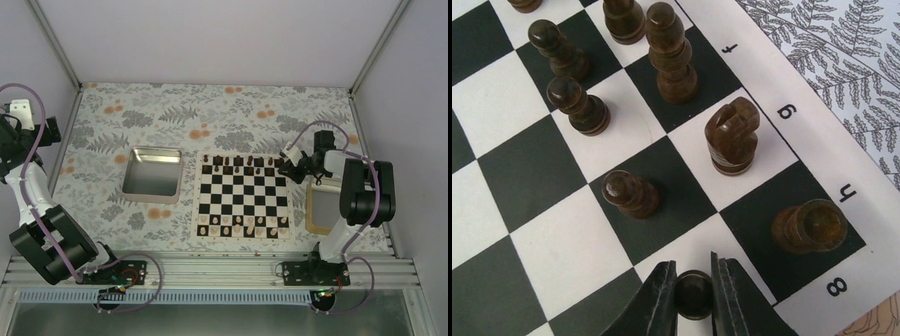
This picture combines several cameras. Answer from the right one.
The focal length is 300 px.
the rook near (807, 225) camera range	78 millimetres.
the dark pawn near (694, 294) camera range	89 millimetres.
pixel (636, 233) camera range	114 millimetres.
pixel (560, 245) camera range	118 millimetres.
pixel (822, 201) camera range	78 millimetres.
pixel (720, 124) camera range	82 millimetres.
